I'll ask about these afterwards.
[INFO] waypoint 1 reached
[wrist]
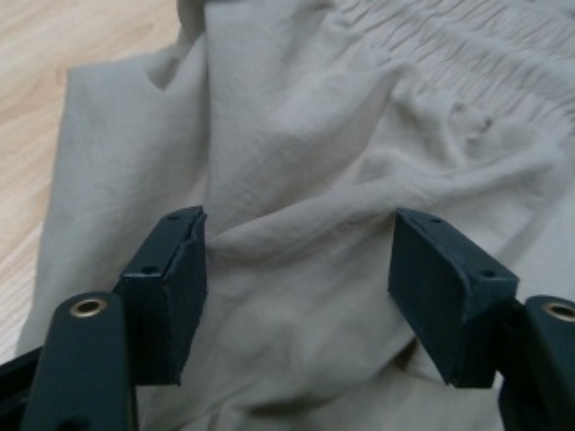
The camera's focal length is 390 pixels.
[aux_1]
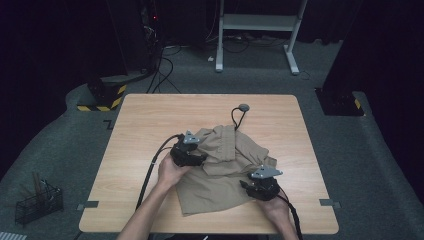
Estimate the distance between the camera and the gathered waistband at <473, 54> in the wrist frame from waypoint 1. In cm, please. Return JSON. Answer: {"estimate_cm": 17.5}
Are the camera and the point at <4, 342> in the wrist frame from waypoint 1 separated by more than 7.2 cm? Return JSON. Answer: {"estimate": true}
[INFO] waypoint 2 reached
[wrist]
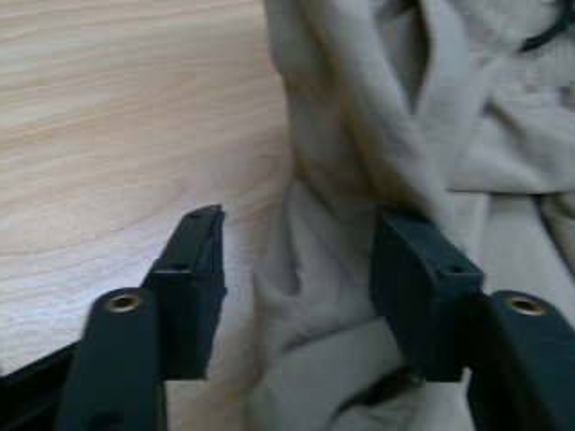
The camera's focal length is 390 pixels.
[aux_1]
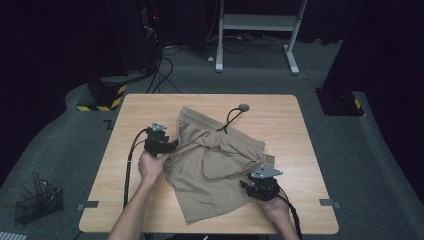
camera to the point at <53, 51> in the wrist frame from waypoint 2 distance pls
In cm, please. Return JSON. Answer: {"estimate_cm": 18.7}
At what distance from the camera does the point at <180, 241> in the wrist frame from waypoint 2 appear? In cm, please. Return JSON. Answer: {"estimate_cm": 8.7}
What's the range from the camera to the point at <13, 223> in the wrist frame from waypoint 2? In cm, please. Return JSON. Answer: {"estimate_cm": 14.3}
